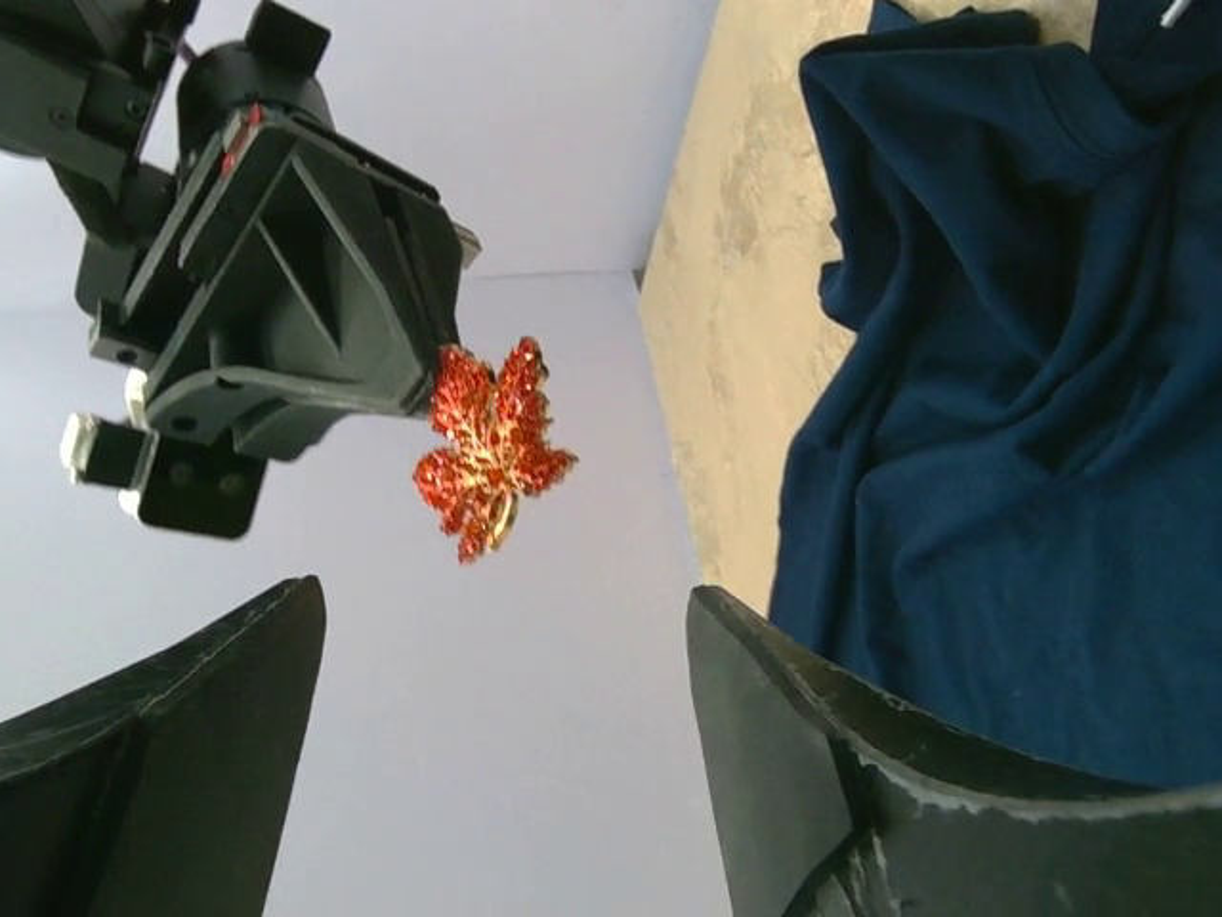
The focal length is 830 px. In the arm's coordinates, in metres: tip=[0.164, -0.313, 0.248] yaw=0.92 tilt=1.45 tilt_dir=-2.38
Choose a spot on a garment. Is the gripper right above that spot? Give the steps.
Garment: pixel (1060, 558)
Spot straight below the gripper: right of the image
Offset right in the image ~ -0.101 m
Offset up in the image ~ -0.118 m
Image right, in the arm's axes = (cos(yaw), sin(yaw)) = (cos(0.92), sin(0.92)) = (0.606, 0.796)
Image up, in the arm's axes = (-sin(yaw), cos(yaw)) = (-0.796, 0.606)
Move = offset right * image right + offset up * image up = -0.101 * (0.606, 0.796) + (-0.118) * (-0.796, 0.606) = (0.033, -0.152) m
Target = tip + move = (0.164, -0.313) + (0.033, -0.152) = (0.197, -0.465) m
Distance to move = sqrt(0.033**2 + (-0.152)**2) = 0.156 m
Lined up (within 0.02 m)? 0.156 >= 0.02, so no
